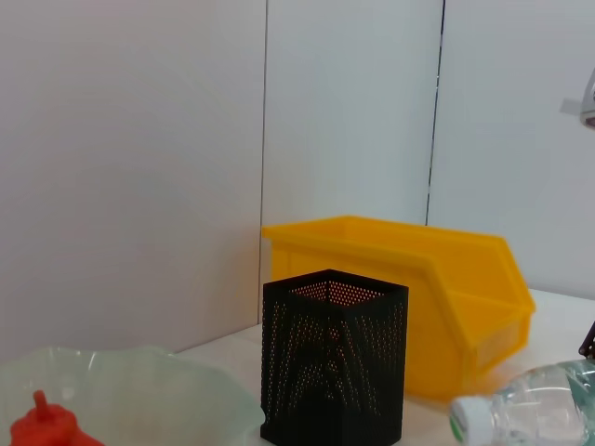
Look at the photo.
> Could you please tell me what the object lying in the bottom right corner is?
A clear plastic bottle
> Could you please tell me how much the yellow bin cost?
I'm afraid the photo can't show what the yellow bin cost.
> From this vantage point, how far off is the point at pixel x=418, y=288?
438 millimeters
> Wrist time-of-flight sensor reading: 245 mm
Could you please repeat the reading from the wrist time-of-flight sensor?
245 mm
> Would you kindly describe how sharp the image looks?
The image is somewhat soft, though the main objects are still clear.
